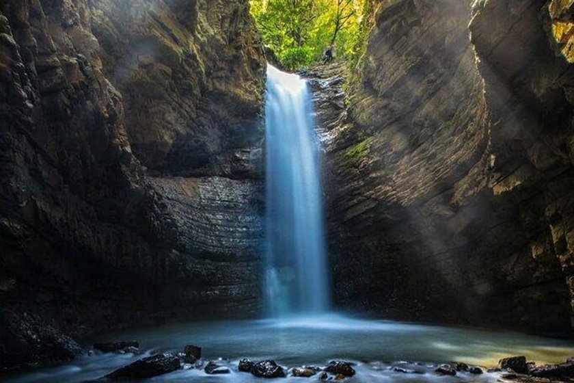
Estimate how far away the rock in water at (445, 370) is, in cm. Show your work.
Edge pixels: (434, 370), (456, 371)
Actual size ≈ 35.4 cm
Apparent size = sqrt((456 - 434)^2 + (371 - 370)^2) = 22 px
Focal length ≈ 430 px
Distance = focal length * actual size / apparent size = 430 * 35.4 / 22 = 691.9 cm
